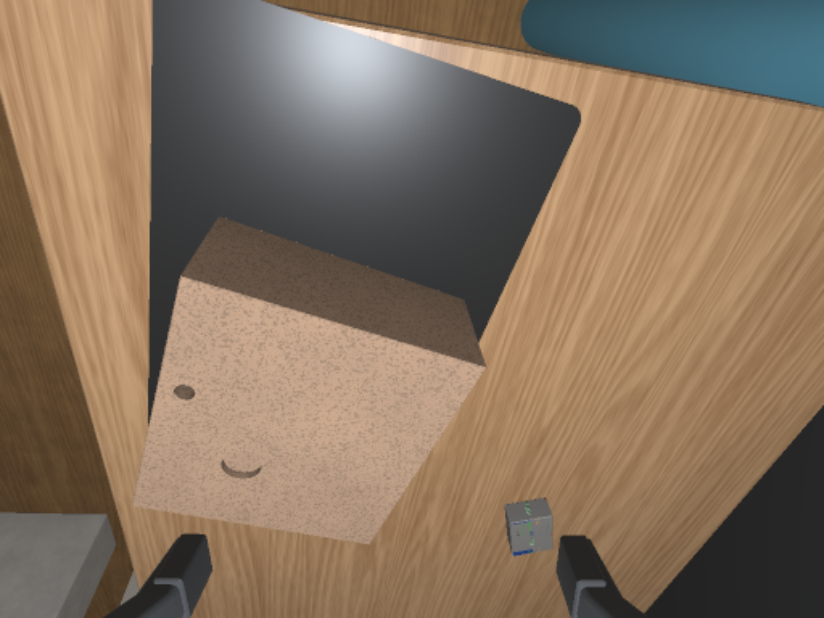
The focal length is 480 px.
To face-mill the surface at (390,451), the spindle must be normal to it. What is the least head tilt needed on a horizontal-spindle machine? 90°
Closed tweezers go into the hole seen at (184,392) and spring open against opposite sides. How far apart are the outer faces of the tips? 0.4 inches
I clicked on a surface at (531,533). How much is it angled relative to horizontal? 0°
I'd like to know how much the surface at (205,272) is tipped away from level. 90°
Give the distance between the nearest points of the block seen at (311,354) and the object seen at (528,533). 5.6 inches
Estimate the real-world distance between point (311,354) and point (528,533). 12.4 inches
